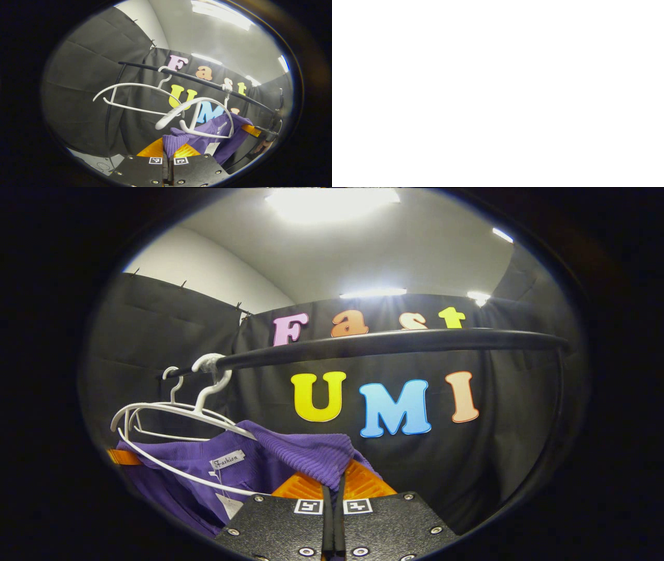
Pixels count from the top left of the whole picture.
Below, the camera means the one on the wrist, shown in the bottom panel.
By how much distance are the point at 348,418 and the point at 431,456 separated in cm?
53.2

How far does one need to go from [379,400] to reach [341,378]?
10.15 inches

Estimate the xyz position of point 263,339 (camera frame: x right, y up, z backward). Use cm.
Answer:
(-52.7, 32.6, -114.3)

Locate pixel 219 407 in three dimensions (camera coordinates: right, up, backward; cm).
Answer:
(-77.6, -22.4, -91.4)

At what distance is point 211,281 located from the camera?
100.5 centimetres

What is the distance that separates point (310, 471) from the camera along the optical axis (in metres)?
0.10

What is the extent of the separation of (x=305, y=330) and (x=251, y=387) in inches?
22.77

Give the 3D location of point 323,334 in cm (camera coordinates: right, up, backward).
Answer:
(-6.1, 31.8, -103.6)

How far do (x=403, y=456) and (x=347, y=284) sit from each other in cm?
283.5

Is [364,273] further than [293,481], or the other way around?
[364,273]

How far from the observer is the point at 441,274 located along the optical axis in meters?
1.75

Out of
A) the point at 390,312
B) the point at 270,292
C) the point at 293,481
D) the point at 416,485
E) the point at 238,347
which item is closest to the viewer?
the point at 293,481

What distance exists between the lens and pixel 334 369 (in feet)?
3.15

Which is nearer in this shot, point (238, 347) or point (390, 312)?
point (390, 312)

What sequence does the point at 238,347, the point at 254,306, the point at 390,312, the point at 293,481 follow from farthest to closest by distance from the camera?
1. the point at 254,306
2. the point at 238,347
3. the point at 390,312
4. the point at 293,481

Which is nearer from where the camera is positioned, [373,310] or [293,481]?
[293,481]

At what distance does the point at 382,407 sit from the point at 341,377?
0.991 ft

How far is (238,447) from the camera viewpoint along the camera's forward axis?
0.518ft

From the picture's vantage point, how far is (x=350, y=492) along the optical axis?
0.08m

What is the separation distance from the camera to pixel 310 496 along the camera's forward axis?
7.9cm

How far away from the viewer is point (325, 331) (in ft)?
3.40

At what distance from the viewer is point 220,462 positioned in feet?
0.47

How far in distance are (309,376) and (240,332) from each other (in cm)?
79.4
